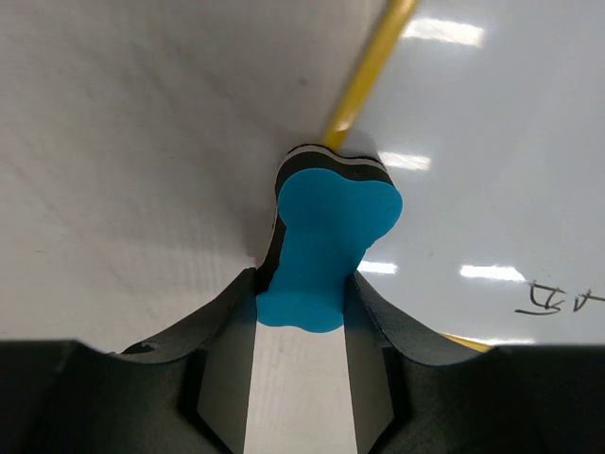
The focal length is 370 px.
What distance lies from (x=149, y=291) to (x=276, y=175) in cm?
8.2

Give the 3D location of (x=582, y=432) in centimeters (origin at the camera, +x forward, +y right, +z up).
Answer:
(2.9, 2.2, -1.6)

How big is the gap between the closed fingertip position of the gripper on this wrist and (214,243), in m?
0.037

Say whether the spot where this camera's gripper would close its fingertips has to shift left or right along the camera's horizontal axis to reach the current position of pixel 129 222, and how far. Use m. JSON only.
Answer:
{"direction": "left", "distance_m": 0.066}

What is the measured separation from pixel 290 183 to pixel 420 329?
0.054 metres

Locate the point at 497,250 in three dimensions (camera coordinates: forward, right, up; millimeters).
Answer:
(158, 83, -7)

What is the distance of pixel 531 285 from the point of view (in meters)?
0.172

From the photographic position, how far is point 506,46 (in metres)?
0.110

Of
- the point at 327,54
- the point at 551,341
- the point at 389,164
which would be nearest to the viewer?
the point at 327,54

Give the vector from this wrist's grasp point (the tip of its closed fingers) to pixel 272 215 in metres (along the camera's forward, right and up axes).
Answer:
(-0.006, -0.011, 0.024)

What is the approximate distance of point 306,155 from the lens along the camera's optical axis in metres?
0.118

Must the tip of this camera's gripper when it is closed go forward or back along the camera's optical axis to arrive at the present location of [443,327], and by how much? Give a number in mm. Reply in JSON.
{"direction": "forward", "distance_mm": 39}

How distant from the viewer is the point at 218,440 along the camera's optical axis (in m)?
0.080

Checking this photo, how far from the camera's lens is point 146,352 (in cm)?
6.8

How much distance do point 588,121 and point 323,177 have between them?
0.312ft

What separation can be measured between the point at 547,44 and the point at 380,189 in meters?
0.066

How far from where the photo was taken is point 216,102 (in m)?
0.117

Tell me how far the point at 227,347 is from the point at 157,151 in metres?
0.075

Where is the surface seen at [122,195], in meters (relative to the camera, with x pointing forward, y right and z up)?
(0.135, -0.067, 0.014)

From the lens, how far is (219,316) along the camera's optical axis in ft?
0.312

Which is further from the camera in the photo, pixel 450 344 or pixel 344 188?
pixel 344 188

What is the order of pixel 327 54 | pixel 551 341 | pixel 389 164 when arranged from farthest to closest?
pixel 551 341
pixel 389 164
pixel 327 54

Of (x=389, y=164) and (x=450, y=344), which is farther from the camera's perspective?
(x=389, y=164)

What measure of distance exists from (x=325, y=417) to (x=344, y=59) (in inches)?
8.44

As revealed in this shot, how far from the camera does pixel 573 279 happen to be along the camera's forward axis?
0.561 ft

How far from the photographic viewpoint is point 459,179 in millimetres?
137

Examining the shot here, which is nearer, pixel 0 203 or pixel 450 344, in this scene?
pixel 450 344
